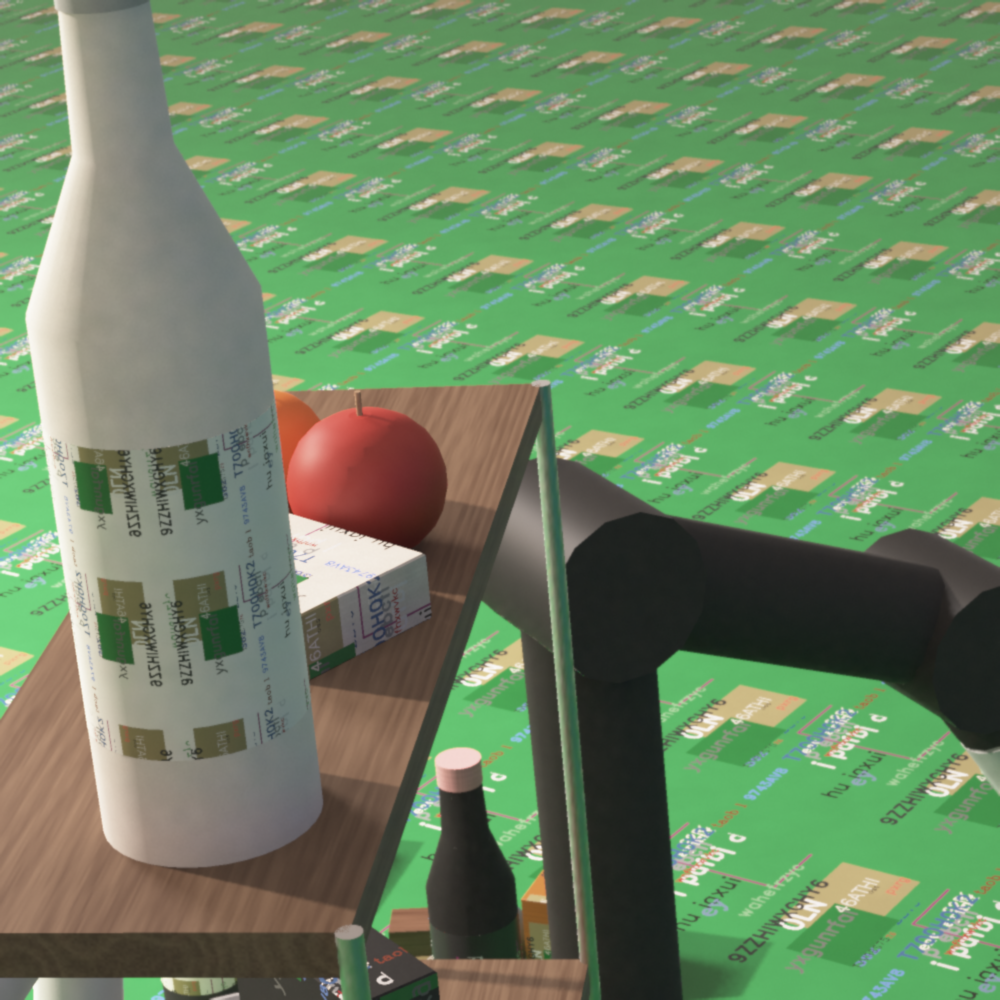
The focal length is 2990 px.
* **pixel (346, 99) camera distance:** 4.48 m
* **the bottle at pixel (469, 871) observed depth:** 1.96 m
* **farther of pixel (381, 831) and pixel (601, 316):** Pixel (601, 316)
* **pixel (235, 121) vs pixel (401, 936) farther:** Pixel (235, 121)
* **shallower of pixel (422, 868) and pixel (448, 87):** Pixel (422, 868)
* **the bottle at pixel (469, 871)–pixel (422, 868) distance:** 0.34 m
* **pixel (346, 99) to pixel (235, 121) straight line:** 0.18 m
